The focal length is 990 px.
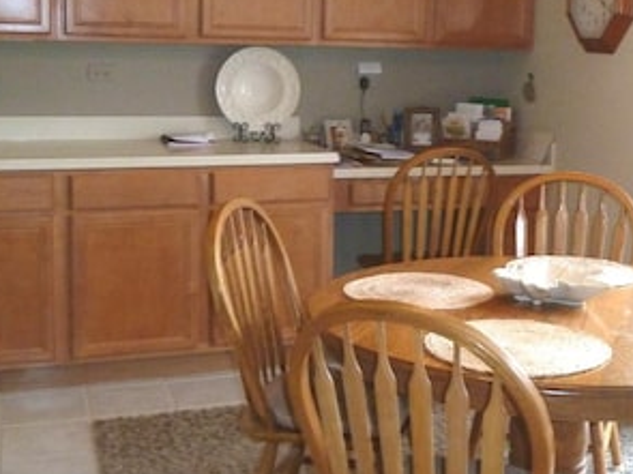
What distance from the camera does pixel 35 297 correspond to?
12.6 feet

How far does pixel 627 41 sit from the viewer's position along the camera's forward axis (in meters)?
3.62

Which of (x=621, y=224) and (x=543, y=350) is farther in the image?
(x=621, y=224)

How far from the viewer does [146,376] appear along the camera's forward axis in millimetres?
4080

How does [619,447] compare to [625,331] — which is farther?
[619,447]

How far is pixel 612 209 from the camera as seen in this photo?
3771mm

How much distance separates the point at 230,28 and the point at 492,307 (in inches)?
86.1

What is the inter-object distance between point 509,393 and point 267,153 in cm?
252

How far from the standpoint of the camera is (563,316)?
224 centimetres

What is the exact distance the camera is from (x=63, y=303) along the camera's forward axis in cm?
388

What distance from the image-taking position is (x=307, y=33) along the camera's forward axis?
4160 millimetres

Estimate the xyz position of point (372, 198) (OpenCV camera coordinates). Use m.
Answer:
(0.23, -0.16, 4.14)

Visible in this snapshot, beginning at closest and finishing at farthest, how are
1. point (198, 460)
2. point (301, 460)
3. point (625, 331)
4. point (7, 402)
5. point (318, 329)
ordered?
point (318, 329)
point (625, 331)
point (301, 460)
point (198, 460)
point (7, 402)

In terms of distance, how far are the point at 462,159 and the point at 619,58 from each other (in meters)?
0.73

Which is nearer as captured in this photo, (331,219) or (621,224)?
(621,224)

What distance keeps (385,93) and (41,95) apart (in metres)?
1.53

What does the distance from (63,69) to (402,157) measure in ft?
4.85

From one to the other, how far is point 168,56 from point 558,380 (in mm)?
2980

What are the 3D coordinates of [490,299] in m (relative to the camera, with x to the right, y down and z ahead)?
(0.42, 0.15, 2.36)

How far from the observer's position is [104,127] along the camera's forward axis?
14.3ft

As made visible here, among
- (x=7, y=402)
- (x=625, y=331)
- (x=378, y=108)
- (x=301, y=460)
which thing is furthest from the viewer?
(x=378, y=108)

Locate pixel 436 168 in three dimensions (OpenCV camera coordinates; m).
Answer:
(0.46, -0.26, 3.74)

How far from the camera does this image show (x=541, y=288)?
7.40ft
